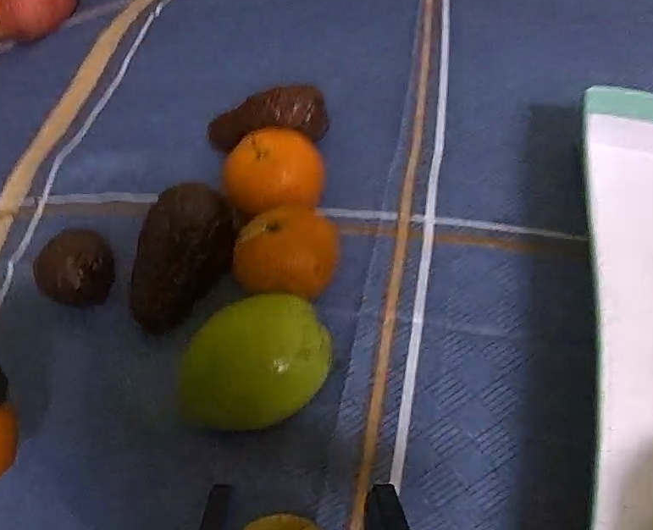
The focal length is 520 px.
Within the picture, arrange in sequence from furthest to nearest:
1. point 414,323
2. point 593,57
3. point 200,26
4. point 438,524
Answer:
point 200,26, point 593,57, point 414,323, point 438,524

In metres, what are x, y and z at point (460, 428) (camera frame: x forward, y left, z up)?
(0.152, -0.042, -0.050)

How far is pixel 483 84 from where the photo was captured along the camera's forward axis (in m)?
0.23

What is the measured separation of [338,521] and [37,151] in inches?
11.09

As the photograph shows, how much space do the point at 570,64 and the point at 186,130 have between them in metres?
0.20

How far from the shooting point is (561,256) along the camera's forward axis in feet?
0.58

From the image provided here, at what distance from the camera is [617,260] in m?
0.17

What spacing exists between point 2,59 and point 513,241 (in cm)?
48.6

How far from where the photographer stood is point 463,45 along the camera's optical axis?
0.25 meters

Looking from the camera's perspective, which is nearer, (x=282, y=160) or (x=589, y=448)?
(x=589, y=448)

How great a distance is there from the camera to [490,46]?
246 millimetres

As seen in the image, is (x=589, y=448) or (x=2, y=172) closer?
(x=589, y=448)

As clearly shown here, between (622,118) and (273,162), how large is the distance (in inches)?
5.60

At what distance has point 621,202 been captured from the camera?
182 mm

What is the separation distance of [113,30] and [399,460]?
37.3cm

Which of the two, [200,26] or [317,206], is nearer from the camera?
[317,206]

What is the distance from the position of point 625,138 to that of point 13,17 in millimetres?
476

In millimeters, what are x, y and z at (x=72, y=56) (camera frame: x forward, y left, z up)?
(352, 193, 174)

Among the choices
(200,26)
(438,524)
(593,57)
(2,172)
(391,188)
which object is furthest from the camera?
(200,26)

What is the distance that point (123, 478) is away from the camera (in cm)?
16.3

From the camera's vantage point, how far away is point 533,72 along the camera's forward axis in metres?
0.23

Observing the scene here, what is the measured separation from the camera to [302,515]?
14.6cm

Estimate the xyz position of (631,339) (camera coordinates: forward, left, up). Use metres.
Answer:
(0.153, -0.104, -0.021)
